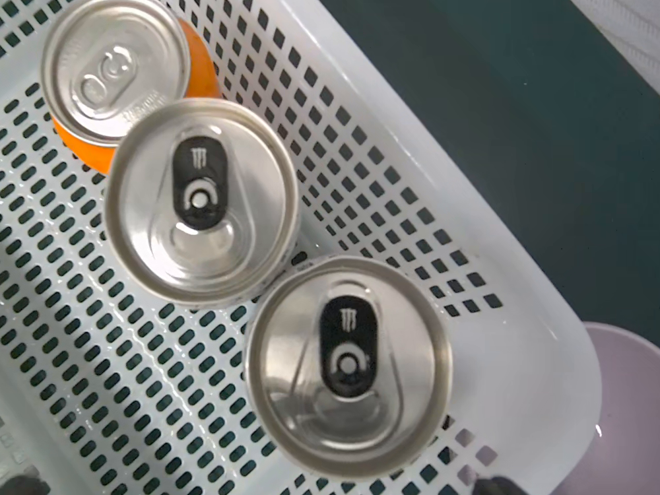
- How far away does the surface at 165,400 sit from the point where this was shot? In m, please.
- It's about 0.253 metres away.
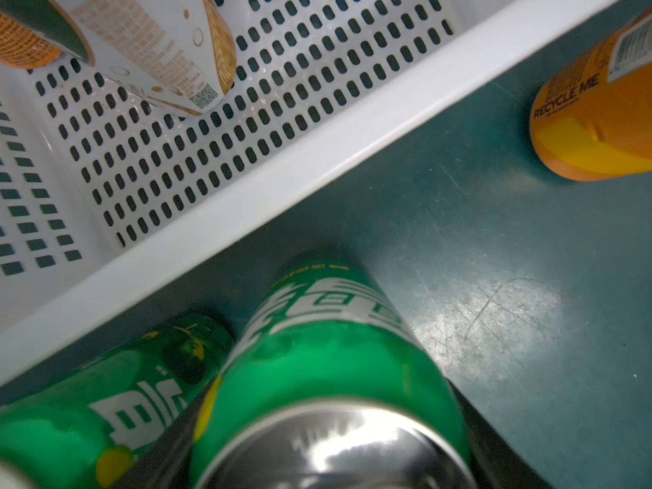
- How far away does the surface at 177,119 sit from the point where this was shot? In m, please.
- It's about 0.179 metres away.
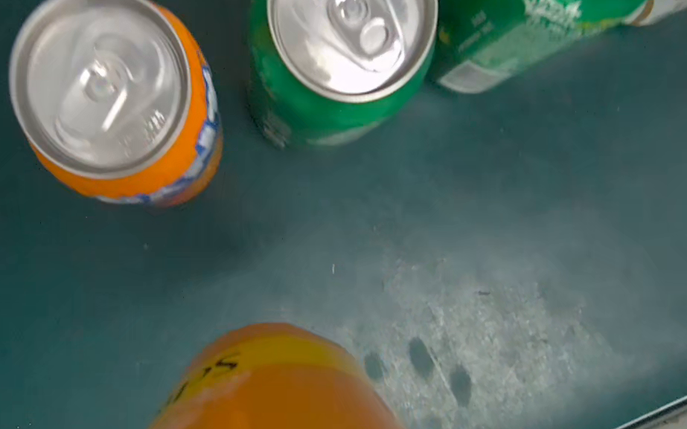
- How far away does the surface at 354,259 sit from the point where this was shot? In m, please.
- It's about 0.277 metres away.
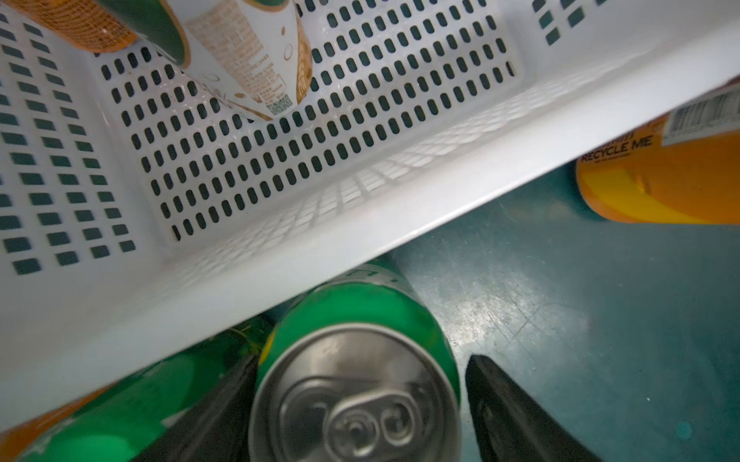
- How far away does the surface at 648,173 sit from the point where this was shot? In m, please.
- It's about 0.128 metres away.
